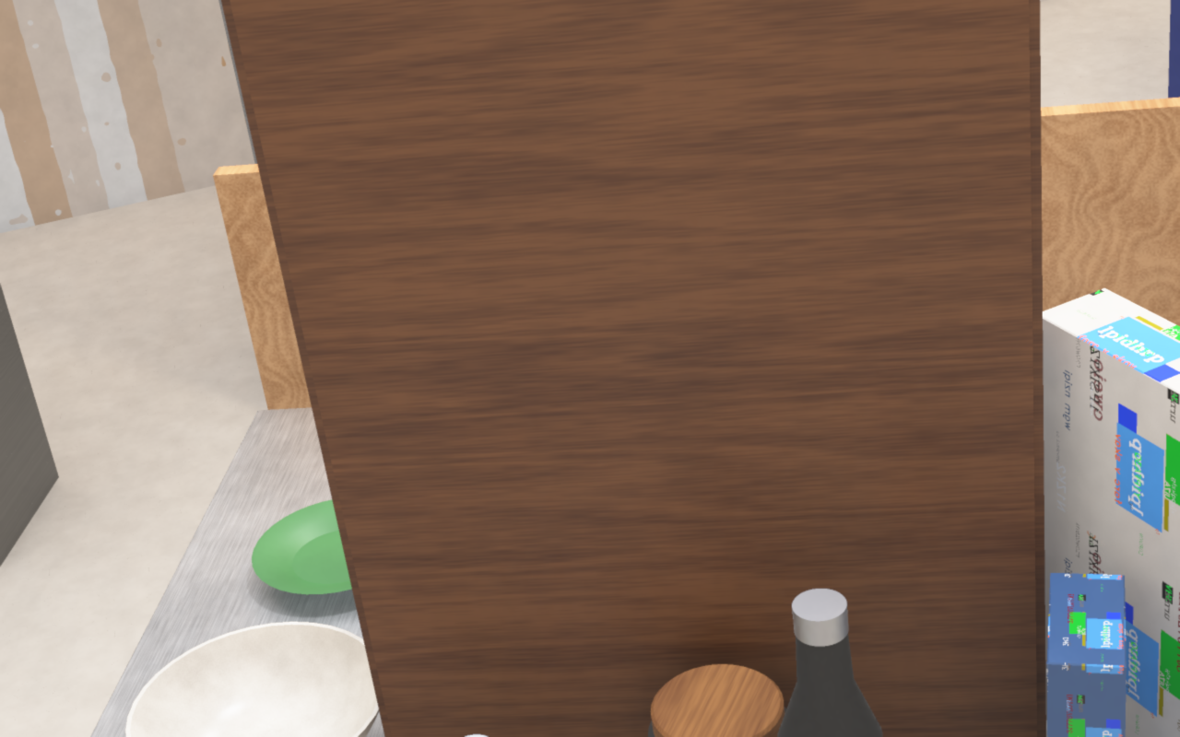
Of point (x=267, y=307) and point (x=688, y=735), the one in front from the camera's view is point (x=688, y=735).
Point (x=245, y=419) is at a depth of 3.5 meters.
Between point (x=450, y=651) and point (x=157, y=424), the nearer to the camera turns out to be point (x=450, y=651).
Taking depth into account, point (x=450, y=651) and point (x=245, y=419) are 2.4 meters apart.
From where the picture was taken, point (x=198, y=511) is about 3.3 meters away.
